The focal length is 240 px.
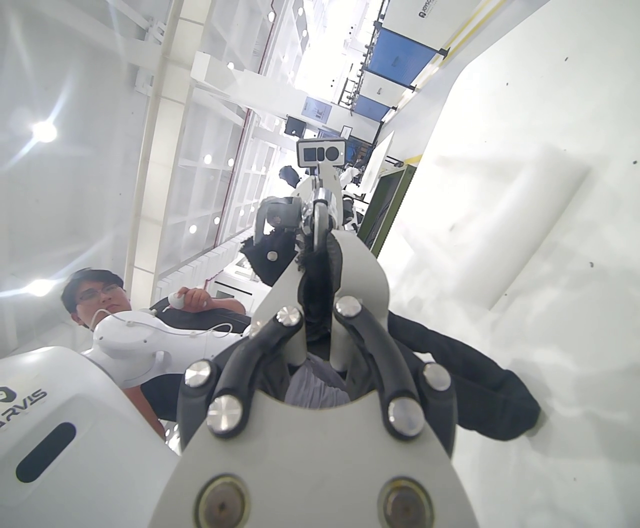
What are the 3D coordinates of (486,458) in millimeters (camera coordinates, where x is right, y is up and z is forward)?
(143, -172, 189)

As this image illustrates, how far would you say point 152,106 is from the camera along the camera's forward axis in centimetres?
341.1

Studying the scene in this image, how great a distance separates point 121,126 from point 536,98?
4678mm

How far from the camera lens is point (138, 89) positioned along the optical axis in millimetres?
3267

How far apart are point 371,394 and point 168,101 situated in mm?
4814

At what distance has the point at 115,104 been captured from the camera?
309.2cm

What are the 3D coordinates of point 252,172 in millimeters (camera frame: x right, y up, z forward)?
(-1656, 2066, 5932)

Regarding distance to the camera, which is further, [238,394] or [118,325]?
[118,325]

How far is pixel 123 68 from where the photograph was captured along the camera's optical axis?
298.3 cm

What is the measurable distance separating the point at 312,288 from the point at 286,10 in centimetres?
672.5

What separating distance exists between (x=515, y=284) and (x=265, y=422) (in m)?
0.264

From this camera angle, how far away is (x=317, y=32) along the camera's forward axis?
16.197 ft

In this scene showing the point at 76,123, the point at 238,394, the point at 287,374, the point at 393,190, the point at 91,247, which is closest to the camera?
the point at 238,394

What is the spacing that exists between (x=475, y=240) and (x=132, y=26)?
4.782m

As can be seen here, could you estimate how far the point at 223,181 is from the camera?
5.650m

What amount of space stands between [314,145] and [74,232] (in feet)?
15.043

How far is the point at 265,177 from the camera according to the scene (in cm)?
607.4

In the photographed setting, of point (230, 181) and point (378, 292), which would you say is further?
point (230, 181)

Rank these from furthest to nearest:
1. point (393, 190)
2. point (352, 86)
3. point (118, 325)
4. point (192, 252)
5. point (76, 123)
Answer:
point (192, 252), point (352, 86), point (76, 123), point (393, 190), point (118, 325)

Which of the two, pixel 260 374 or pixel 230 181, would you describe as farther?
pixel 230 181

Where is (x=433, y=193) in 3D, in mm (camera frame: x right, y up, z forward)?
(209, 113, 432)

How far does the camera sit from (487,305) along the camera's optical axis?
0.242m

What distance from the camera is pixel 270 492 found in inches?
1.78
